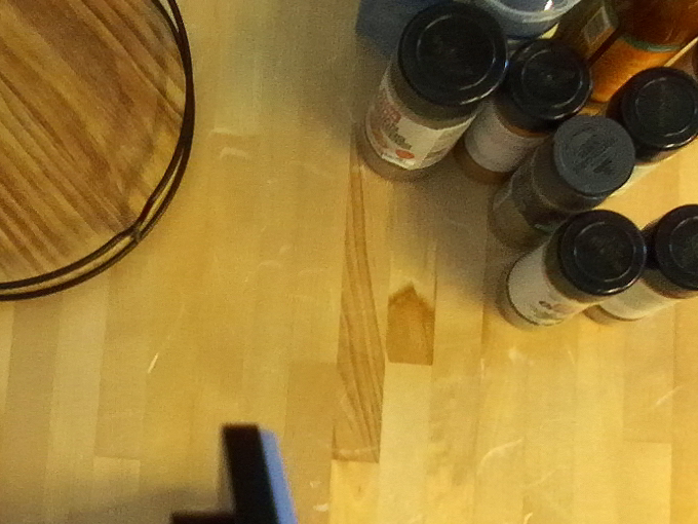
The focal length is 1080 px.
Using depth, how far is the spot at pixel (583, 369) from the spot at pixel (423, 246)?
Roughly 119 millimetres in a straight line.
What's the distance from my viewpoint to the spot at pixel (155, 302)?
I'd say 648 millimetres.
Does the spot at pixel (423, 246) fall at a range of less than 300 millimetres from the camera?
No
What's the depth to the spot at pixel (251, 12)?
698 millimetres, roughly.
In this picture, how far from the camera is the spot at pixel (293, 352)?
Around 654 millimetres.
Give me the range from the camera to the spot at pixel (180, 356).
I'd say 643 millimetres.
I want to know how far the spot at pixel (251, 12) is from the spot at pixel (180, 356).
That's roughly 221 millimetres.
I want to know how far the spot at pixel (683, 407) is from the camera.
I'd say 682 millimetres.
